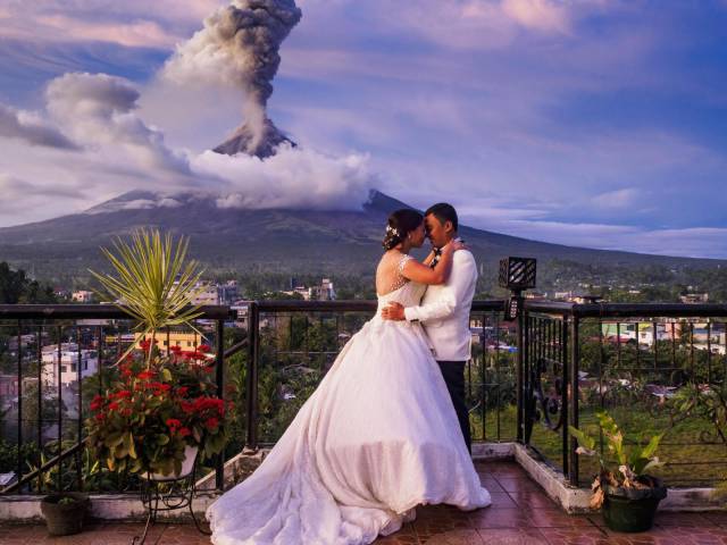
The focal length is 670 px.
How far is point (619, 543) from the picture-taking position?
318 centimetres

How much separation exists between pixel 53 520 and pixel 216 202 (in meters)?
71.3

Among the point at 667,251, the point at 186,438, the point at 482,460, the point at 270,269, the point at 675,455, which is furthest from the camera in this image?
the point at 667,251

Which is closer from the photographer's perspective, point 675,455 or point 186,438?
point 186,438

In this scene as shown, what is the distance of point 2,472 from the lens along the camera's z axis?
2244 cm

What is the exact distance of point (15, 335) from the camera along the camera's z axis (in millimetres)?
3789

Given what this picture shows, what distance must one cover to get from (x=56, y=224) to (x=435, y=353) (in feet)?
235

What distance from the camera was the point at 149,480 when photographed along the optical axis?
10.4ft

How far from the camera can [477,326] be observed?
17.3 ft

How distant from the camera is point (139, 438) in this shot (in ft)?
9.98

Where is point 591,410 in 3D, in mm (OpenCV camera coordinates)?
(1588, 962, 4684)

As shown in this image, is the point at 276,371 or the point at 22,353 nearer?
the point at 22,353

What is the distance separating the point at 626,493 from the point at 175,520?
2.26m

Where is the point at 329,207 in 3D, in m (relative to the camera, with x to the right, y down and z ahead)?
(-3.49, -6.81, 70.06)

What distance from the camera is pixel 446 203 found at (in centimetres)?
387

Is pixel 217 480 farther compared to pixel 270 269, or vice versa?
pixel 270 269

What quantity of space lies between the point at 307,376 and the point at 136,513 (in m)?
1.80

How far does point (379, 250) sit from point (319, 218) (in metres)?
13.5

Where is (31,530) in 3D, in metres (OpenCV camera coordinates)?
(-1.66, 1.29, 3.36)

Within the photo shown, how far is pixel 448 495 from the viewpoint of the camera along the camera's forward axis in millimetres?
3408

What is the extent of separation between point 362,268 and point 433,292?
37.6m

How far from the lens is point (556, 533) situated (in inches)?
131

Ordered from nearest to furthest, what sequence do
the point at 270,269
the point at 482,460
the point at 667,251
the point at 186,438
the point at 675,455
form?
1. the point at 186,438
2. the point at 482,460
3. the point at 675,455
4. the point at 270,269
5. the point at 667,251
